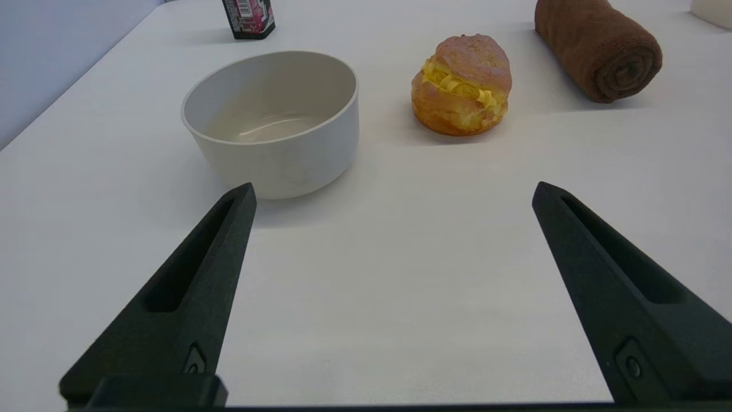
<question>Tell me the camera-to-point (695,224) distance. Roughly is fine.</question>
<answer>The camera is 206 mm from point (695,224).</answer>
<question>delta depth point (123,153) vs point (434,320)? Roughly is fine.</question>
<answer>116 mm, approximately.</answer>
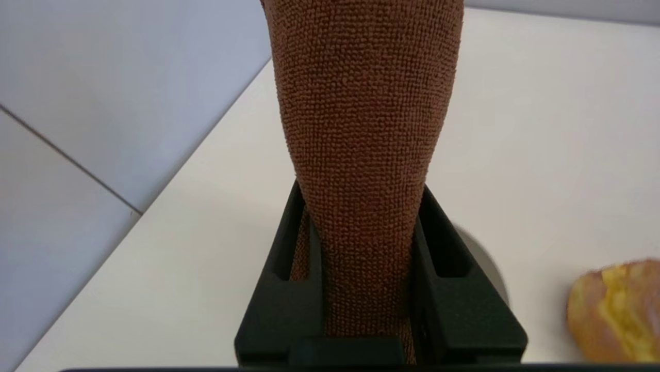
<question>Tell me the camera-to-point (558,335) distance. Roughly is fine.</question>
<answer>The camera is 212 mm from point (558,335).</answer>
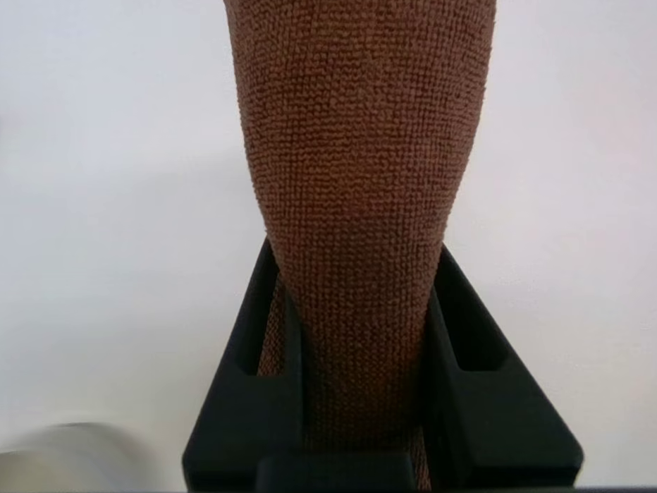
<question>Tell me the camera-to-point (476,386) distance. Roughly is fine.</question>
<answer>The camera is 74 mm from point (476,386).</answer>
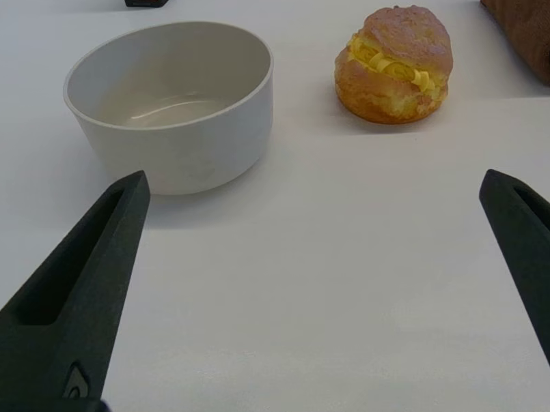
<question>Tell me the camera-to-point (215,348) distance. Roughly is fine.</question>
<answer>The camera is 184 mm from point (215,348).</answer>
